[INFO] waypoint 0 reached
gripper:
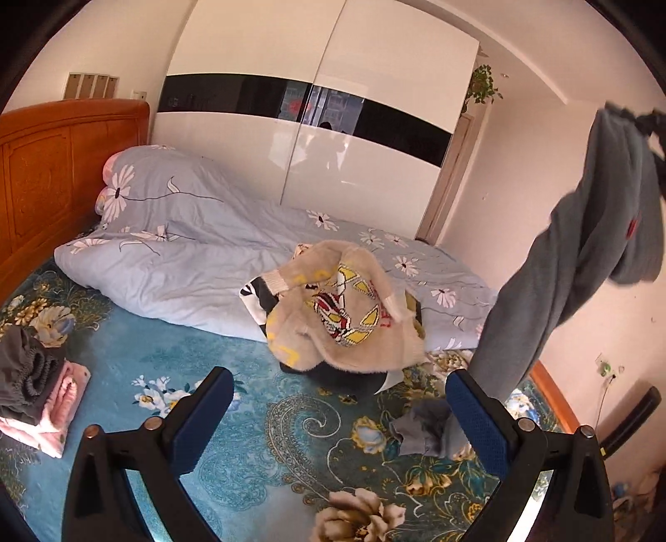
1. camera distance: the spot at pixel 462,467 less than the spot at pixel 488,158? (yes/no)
yes
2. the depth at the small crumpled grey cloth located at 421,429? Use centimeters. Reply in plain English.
The image puts the small crumpled grey cloth located at 421,429 at a depth of 46.3cm.
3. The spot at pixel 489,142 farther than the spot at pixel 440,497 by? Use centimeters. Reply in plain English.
The camera's distance to the spot at pixel 489,142 is greater than its distance to the spot at pixel 440,497 by 192.6cm.
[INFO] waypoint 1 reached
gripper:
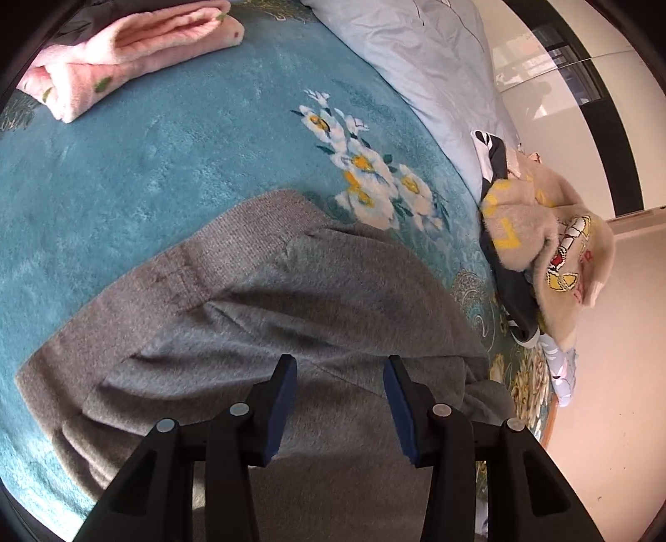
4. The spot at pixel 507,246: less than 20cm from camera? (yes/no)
no
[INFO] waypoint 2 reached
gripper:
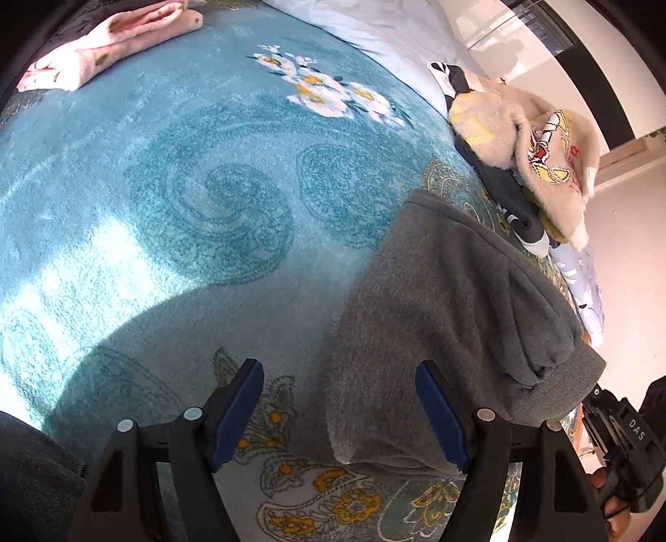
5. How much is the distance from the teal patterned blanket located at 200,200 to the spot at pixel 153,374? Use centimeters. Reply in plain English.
The actual distance between the teal patterned blanket located at 200,200 and the spot at pixel 153,374 is close to 11.4cm.
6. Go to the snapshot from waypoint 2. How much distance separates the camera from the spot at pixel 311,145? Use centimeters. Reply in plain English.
The distance between the lens and the spot at pixel 311,145 is 20.4cm.
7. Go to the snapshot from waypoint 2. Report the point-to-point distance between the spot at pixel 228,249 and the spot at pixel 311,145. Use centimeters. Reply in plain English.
A straight line from the spot at pixel 228,249 to the spot at pixel 311,145 would be 12.8cm long.
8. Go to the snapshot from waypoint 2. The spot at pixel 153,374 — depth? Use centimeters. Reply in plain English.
Relative to the camera, the spot at pixel 153,374 sits at a depth of 11.0cm.
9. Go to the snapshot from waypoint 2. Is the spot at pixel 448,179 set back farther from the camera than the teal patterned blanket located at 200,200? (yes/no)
yes
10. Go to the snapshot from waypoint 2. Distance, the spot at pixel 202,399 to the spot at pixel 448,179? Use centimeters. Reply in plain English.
Measured in 3D, the distance from the spot at pixel 202,399 to the spot at pixel 448,179 is 35.7cm.
